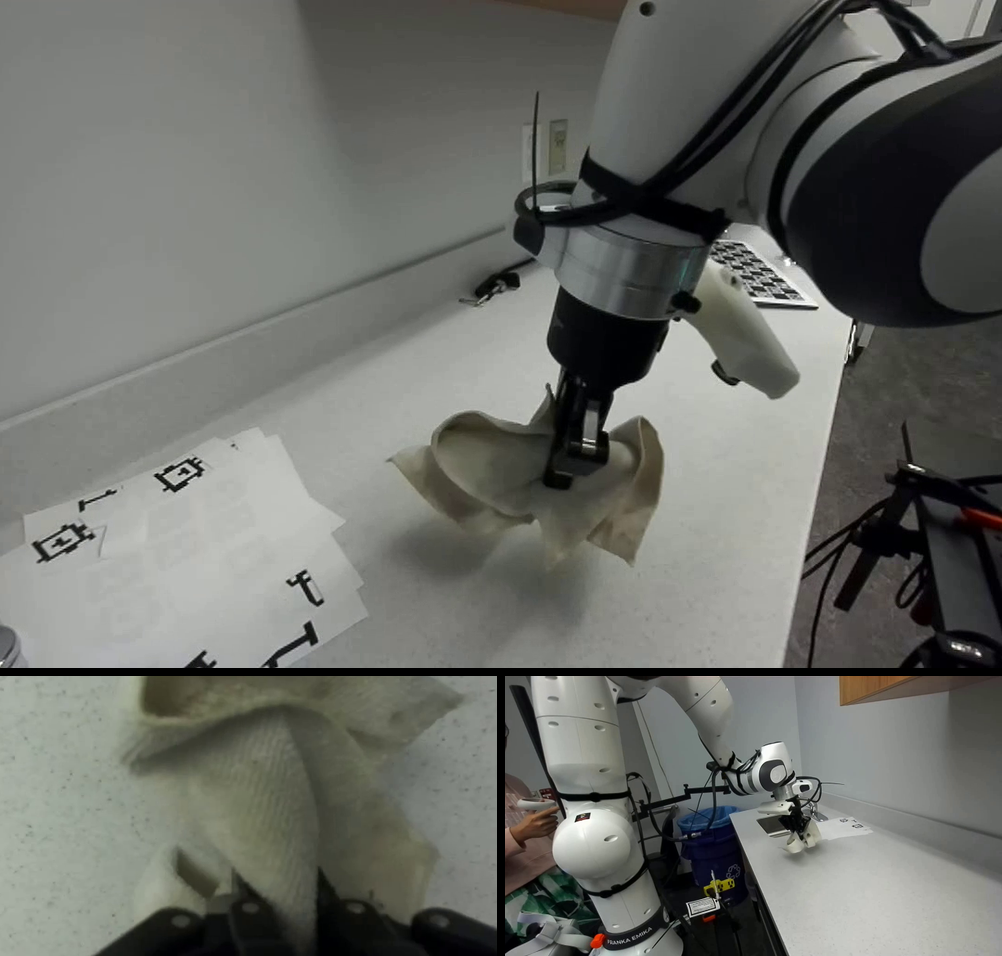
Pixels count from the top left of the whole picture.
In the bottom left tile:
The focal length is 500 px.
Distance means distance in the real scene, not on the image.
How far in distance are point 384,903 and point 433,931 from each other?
0.06 meters

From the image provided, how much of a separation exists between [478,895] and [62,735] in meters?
0.23

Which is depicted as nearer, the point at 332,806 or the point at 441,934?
the point at 441,934

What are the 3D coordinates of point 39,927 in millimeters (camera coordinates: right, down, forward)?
(-128, 68, 288)

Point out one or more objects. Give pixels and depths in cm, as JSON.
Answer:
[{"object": "cloth", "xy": [255, 795], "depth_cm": 14.2}]

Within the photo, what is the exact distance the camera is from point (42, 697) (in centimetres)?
22.1

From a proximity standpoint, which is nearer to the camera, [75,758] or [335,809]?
[335,809]

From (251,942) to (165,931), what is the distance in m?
0.02

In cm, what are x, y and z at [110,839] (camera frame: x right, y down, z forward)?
(-7.4, 1.3, 26.1)

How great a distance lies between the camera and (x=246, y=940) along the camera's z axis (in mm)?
107

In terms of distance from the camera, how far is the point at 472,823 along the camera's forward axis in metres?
0.26

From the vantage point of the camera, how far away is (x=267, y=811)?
0.14m

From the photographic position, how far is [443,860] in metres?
0.27

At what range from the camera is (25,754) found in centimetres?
23.4

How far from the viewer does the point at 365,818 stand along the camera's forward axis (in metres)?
0.17

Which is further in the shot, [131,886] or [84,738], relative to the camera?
[131,886]

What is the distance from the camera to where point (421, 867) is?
18.5cm

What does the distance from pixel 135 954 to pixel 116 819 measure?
16.0 cm
